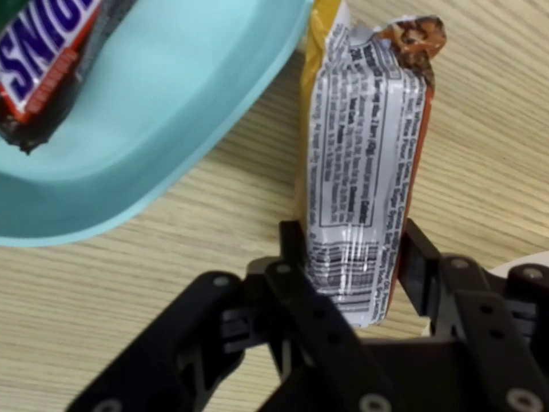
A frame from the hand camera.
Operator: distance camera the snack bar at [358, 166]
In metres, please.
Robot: The depth is 0.131 metres.
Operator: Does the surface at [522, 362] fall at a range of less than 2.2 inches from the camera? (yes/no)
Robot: no
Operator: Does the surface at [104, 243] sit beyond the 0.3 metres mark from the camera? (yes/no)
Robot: no
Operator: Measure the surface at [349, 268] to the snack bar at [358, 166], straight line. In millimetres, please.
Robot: Approximately 39 millimetres.
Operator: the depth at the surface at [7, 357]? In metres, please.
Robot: 0.206 metres, roughly.
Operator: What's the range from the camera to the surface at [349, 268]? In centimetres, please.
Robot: Estimated at 14.9 centimetres.
